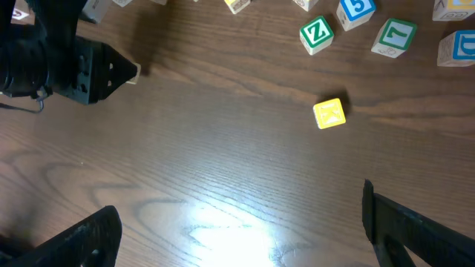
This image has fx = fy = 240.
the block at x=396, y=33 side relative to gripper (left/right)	right
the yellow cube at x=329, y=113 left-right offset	11.0 cm right
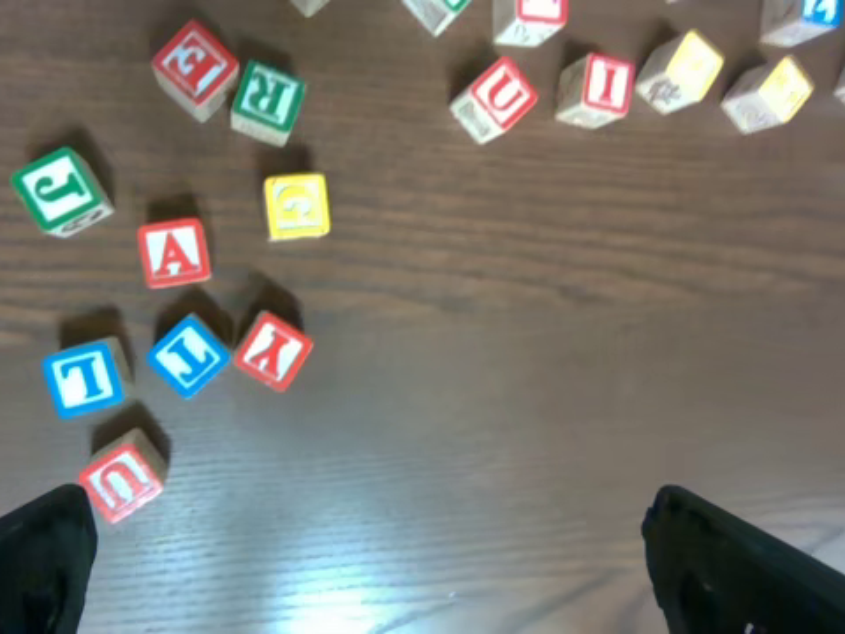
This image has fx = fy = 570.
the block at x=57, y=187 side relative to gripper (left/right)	left
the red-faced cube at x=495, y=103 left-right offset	7.0 cm right
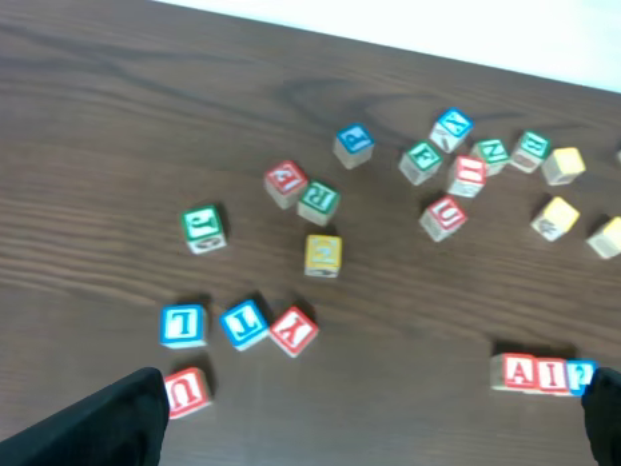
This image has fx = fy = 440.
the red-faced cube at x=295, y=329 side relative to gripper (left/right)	left
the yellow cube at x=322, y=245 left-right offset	4.5 cm left
